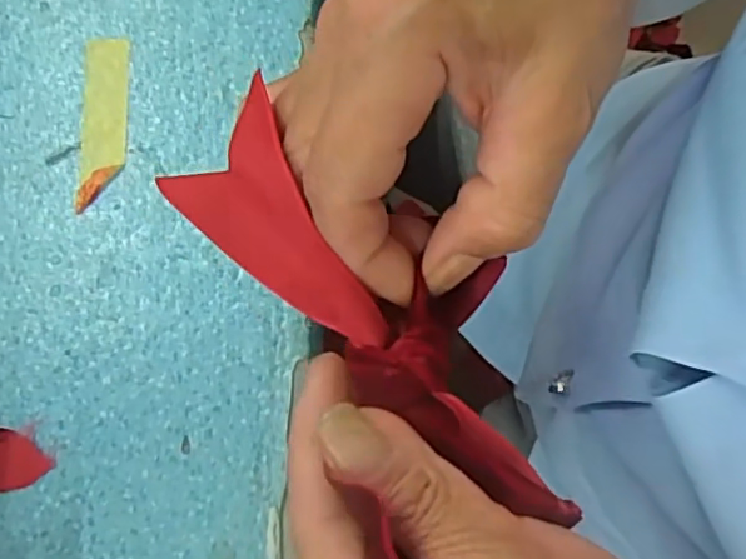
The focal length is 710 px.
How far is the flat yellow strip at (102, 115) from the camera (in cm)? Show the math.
Endpoints: (97, 38), (84, 210)
Physical size ≈ 6.8 cm
Size in the image = sqrt((97 - 84)^2 + (210 - 38)^2) = 172 px
Depth = focal length * physical size / size in the image = 710 * 6.8 / 172 = 28.1 cm
